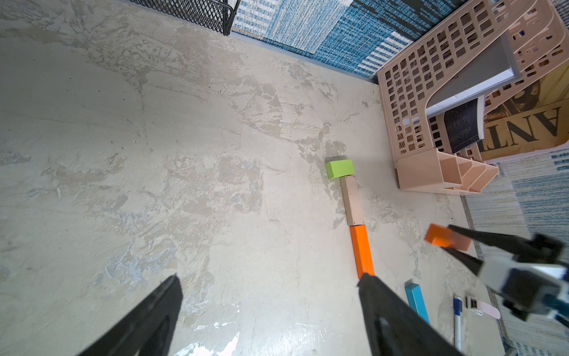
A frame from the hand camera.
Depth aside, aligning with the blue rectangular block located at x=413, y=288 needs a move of 27.6 centimeters to the right and 29.0 centimeters down.
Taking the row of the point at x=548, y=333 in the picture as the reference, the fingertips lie above it.
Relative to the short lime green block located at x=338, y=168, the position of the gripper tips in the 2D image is lower.
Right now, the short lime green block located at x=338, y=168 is 31.7 centimeters from the gripper tips.
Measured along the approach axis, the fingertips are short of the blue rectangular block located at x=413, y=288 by 20.0 centimeters.
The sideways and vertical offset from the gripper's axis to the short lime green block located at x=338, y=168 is 11.7 centimeters to the right and 7.7 centimeters down.
